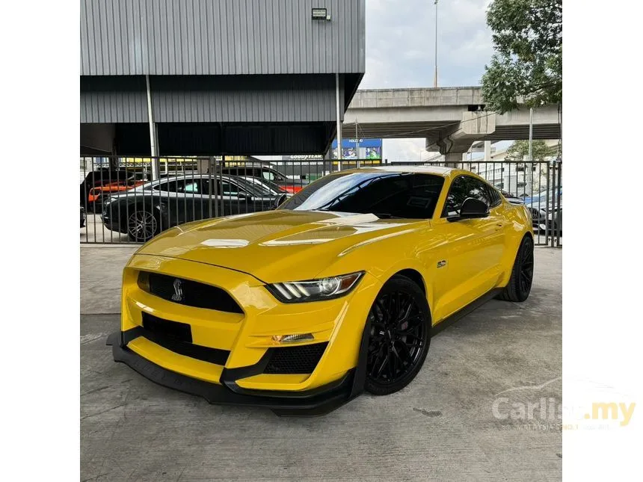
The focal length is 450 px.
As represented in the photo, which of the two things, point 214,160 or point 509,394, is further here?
point 214,160

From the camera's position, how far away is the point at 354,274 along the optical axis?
2428mm

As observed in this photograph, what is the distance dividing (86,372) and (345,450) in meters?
2.01

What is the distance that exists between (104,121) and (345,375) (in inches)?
701

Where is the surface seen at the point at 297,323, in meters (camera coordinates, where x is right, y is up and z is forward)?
(-0.12, -0.42, 2.27)

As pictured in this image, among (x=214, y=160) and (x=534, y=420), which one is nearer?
(x=534, y=420)

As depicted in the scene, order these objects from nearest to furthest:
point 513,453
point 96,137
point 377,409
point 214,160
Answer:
point 513,453 < point 377,409 < point 214,160 < point 96,137

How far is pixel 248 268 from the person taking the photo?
2.35 meters

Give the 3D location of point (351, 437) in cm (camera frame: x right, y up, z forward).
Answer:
(16, -103, 237)

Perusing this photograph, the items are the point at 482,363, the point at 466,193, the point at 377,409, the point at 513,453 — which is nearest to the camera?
the point at 513,453

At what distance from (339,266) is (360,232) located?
1.55 ft

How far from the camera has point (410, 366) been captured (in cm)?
290

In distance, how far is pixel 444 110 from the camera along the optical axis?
30.9 meters

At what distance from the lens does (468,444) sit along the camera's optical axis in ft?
7.61

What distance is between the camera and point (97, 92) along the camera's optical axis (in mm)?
16844

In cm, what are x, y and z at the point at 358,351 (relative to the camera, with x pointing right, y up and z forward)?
(20, -59, 243)

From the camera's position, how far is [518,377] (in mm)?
3117

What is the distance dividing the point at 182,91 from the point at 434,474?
17.0m

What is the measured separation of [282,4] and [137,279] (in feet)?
47.2

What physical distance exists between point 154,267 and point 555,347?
3153 millimetres

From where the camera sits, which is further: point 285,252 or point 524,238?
point 524,238

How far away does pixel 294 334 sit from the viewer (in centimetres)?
227

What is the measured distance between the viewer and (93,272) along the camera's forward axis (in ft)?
22.3
